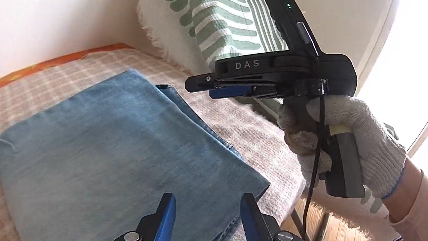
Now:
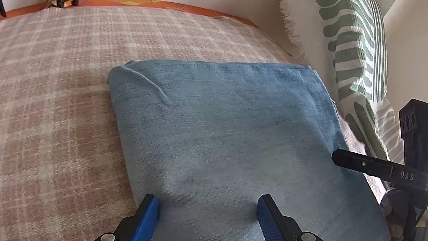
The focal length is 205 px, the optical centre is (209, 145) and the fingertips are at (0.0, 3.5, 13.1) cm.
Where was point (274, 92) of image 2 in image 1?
[87, 109]
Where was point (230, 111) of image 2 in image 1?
[52, 143]
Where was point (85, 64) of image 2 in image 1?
out of view
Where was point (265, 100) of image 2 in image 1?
[79, 120]
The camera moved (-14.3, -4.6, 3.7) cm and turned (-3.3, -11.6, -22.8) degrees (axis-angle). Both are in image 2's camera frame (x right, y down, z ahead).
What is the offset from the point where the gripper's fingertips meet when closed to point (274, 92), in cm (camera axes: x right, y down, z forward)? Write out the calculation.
In image 1: (87, 109)
Lens distortion: too large to triangulate
Estimated depth ≈ 20.6 cm
Right of the camera ≈ 7.0 cm
Down from the camera ≈ -5.7 cm
Offset = (right, down, depth) − fingertips = (7.0, -5.7, 20.6) − (0.0, 3.5, 13.1) = (7.0, -9.2, 7.5) cm
Would closing now pinch that exact spot? no
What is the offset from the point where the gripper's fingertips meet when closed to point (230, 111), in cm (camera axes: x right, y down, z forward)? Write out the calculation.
In image 1: (52, 143)
Lens distortion: too large to triangulate
Estimated depth ≈ 17.3 cm
Right of the camera = (x − centre x) × depth / focal length = (230 − 209) × 17.3 / 205 = 1.8 cm
Down from the camera = (y − centre y) × depth / focal length = (111 − 145) × 17.3 / 205 = -2.9 cm
Offset = (right, down, depth) − fingertips = (1.8, -2.9, 17.3) − (0.0, 3.5, 13.1) = (1.8, -6.4, 4.2) cm
Would closing now pinch that exact spot? no
